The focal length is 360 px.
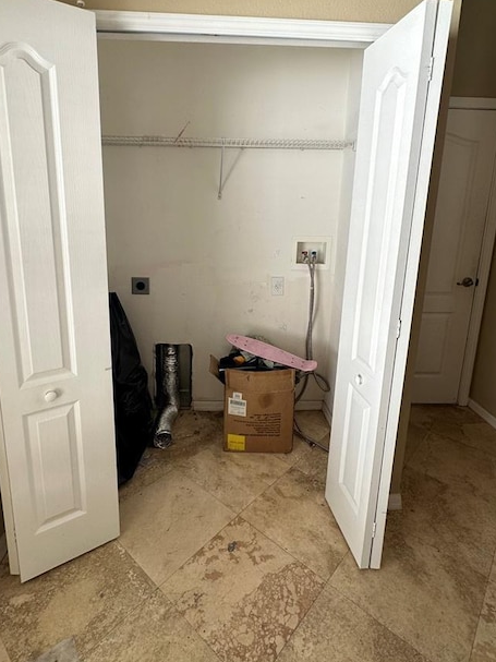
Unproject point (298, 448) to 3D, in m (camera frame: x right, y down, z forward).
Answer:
(0.31, 0.71, 2.45)

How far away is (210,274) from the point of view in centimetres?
245

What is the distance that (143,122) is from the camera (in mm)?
2077

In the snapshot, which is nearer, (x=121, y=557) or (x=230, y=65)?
(x=121, y=557)

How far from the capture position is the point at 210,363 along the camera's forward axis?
8.24 feet

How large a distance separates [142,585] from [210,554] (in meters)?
0.30

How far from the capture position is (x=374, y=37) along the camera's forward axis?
4.20ft

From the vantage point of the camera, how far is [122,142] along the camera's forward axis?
2.07 m

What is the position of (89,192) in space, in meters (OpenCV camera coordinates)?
(-0.56, -0.50, 1.20)

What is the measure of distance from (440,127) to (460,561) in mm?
1859

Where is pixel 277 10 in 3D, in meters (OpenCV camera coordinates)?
(0.11, -1.22, 1.21)

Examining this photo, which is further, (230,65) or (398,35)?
(230,65)

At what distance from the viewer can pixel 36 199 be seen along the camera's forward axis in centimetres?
112

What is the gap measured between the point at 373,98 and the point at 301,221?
1084mm

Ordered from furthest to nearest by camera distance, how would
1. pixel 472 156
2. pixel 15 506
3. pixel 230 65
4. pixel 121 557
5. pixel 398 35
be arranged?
pixel 472 156 > pixel 230 65 > pixel 121 557 > pixel 15 506 > pixel 398 35

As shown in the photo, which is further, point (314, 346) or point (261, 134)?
point (314, 346)

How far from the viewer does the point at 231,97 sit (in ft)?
6.80

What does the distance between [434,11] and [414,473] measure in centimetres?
221

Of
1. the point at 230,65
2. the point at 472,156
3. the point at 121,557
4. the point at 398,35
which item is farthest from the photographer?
the point at 472,156

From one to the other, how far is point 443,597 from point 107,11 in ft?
8.50

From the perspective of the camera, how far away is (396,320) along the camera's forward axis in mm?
1306

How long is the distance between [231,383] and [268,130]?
1596 mm

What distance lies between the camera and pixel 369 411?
4.98 feet
